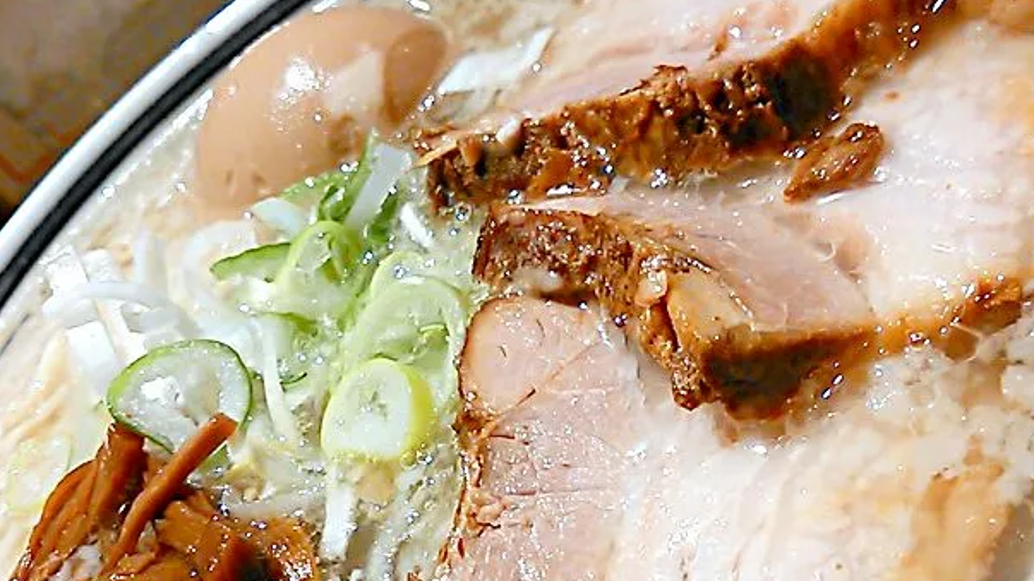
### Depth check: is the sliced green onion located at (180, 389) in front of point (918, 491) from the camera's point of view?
No

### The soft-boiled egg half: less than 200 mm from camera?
No

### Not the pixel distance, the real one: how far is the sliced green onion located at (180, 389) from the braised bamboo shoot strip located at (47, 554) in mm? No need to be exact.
33 mm

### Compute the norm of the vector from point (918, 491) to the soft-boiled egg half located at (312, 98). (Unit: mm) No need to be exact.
143 mm

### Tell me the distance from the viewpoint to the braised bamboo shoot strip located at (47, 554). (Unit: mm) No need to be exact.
278 mm

